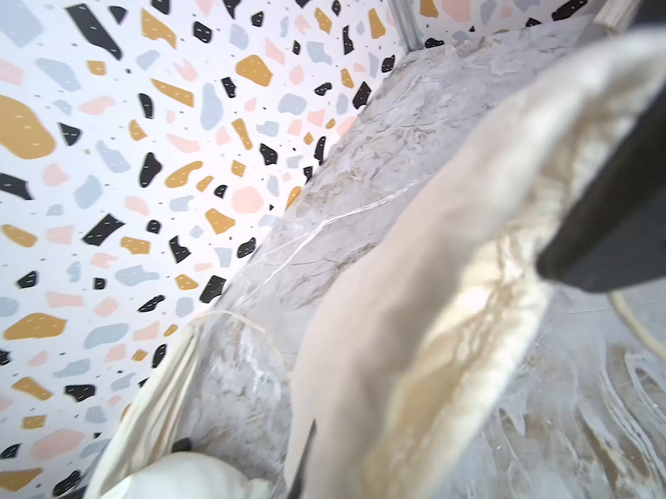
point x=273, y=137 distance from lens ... 0.53 meters
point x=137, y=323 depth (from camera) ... 0.47 meters
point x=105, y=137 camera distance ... 0.39 meters
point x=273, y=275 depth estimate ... 0.46 meters
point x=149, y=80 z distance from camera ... 0.41 meters
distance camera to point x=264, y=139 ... 0.52 meters
